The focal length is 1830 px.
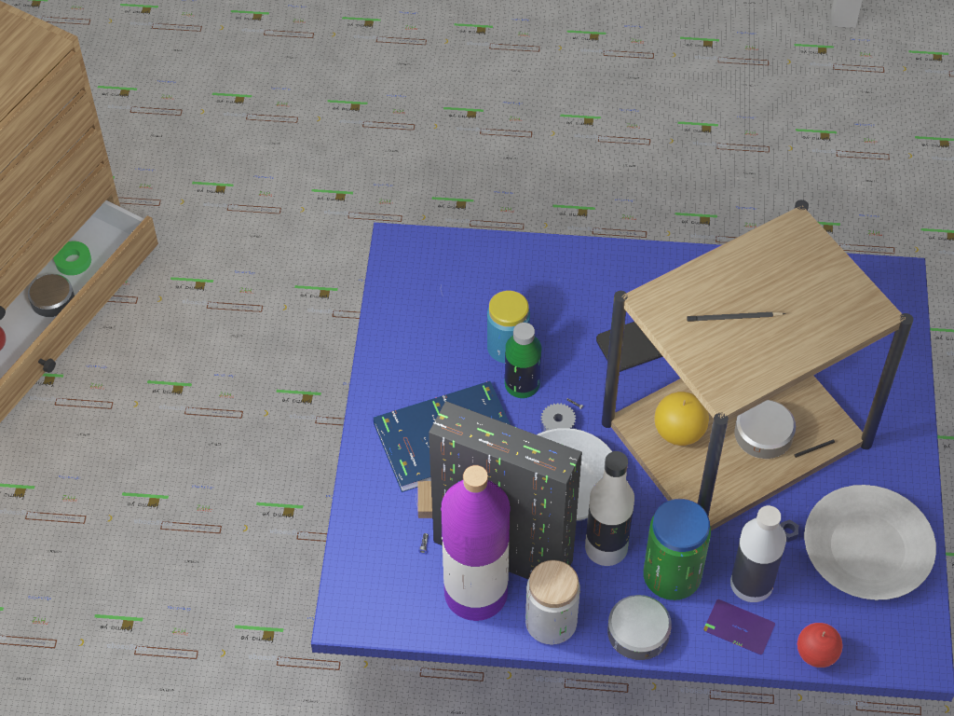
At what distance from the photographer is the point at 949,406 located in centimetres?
344.3

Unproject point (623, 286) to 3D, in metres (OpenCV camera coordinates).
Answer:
(0.227, -0.110, 2.843)

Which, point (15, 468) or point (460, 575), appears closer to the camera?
point (460, 575)

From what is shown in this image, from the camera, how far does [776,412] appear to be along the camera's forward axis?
2648 mm

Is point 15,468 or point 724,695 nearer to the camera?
point 724,695

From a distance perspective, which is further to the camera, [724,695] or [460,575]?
[724,695]

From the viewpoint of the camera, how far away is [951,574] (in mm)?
3241

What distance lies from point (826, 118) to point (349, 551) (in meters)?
1.752

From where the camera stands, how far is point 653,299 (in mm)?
2440

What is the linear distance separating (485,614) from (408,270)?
614 millimetres

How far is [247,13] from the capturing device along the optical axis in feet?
13.240

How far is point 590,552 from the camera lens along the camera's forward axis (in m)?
2.558

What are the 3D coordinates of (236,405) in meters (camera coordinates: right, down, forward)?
(-0.453, 0.088, 3.448)

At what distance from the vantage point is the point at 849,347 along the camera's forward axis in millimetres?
2396

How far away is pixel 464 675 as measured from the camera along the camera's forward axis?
3.133 m

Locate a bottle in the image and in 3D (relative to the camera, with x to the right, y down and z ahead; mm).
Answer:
(523, 362), at (67, 6, 2647)

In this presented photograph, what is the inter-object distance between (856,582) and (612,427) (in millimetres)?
416

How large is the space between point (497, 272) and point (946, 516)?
1.020 m
